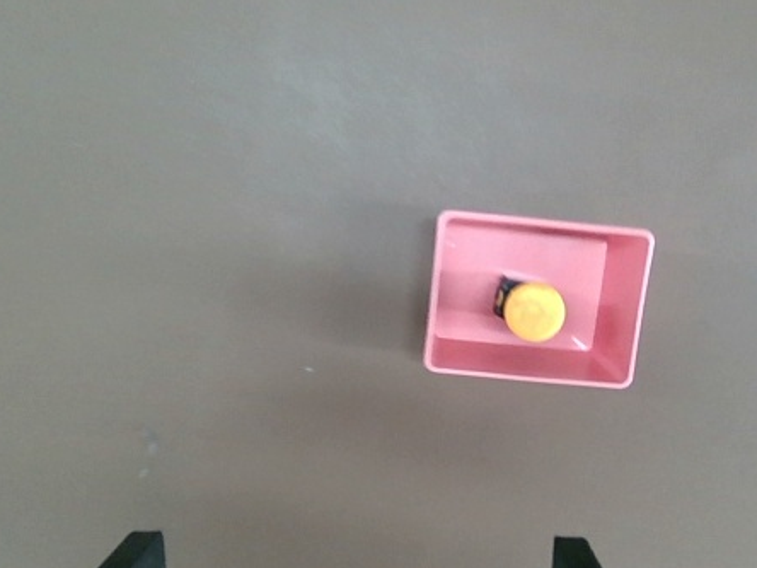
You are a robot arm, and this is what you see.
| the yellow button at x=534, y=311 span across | 4.0 centimeters. |
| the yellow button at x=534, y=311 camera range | 43.0 centimeters. |
